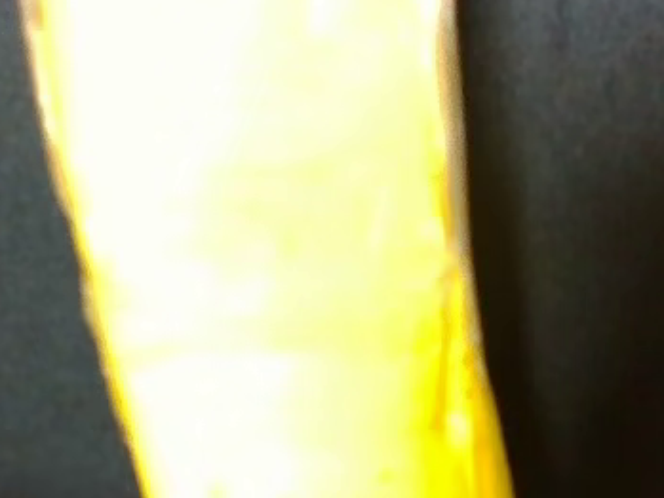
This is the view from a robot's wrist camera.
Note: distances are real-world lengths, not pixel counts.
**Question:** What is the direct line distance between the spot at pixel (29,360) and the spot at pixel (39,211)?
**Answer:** around 15 mm

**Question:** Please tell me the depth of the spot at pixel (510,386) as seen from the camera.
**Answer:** around 120 mm

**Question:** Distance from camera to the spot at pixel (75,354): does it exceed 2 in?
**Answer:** yes

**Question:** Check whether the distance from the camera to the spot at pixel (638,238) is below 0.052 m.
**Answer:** no

